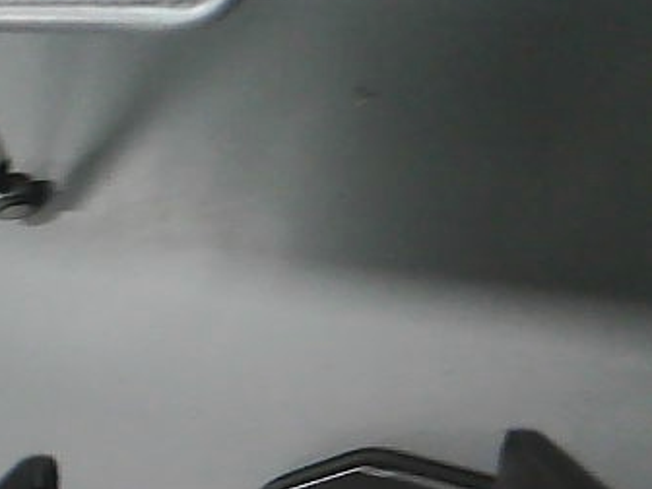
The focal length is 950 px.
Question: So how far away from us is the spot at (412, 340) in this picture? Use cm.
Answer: ~108 centimeters

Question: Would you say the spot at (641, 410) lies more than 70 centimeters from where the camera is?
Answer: yes

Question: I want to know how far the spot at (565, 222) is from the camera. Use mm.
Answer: ~1023 millimeters

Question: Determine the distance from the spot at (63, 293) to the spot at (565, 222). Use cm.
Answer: ~68 centimeters

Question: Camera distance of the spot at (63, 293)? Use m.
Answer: ~1.31 meters

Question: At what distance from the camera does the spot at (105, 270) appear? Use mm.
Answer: ~1280 millimeters

